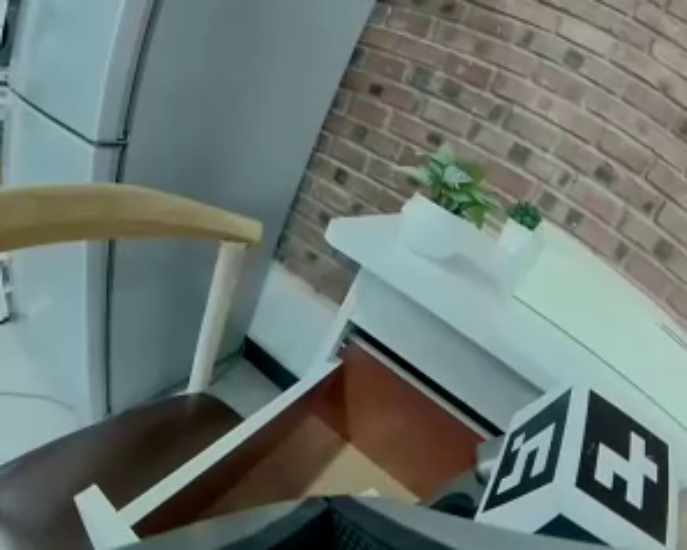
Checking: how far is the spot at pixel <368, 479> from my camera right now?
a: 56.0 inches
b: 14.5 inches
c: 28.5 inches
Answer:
b
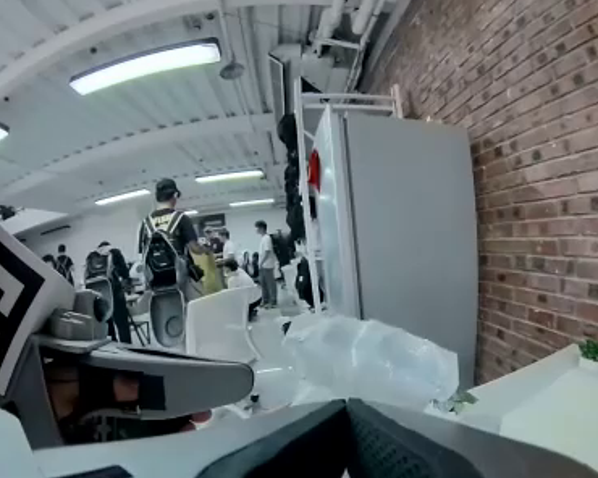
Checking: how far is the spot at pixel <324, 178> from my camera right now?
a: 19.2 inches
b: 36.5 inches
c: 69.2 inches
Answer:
b
